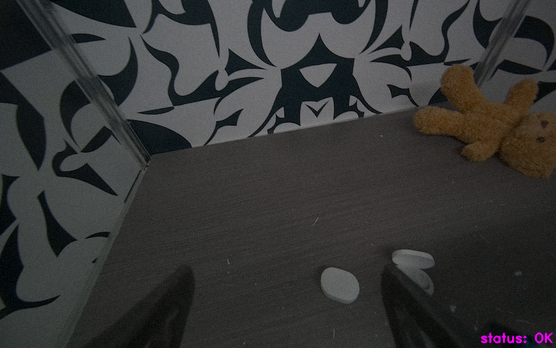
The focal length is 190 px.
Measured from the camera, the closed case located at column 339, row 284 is 0.306 m away.
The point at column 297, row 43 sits 0.549 m from the camera.
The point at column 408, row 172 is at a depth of 0.492 m.
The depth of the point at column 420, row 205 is 0.424 m.
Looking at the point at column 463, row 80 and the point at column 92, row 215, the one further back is the point at column 463, row 80.
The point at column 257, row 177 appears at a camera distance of 0.522 m.
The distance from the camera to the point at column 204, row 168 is 0.562 m.
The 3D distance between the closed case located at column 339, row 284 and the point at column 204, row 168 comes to 0.444 m.
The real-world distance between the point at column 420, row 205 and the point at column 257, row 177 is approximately 0.384 m.
